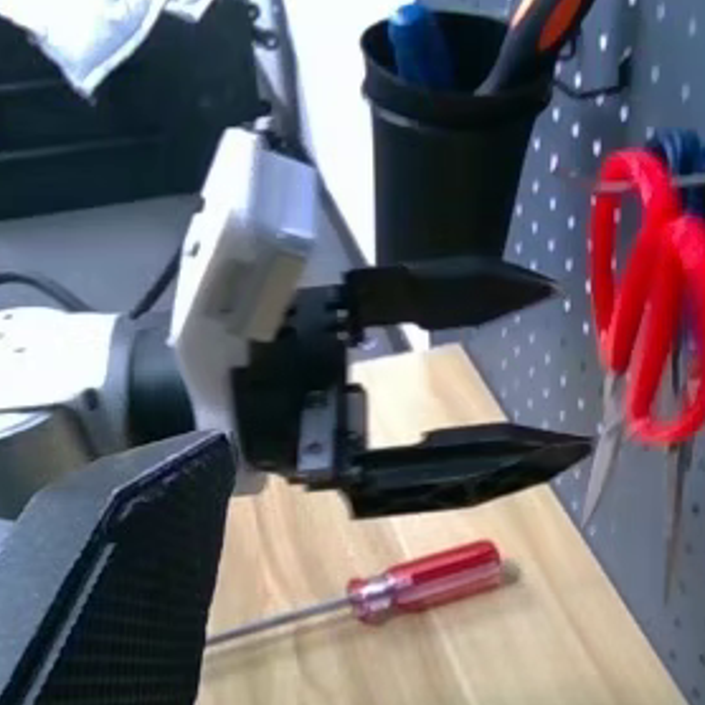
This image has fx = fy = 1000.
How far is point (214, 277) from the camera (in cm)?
27.5
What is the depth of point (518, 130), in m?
0.423
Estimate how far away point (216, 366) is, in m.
0.298
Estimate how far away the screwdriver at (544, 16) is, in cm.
39.1
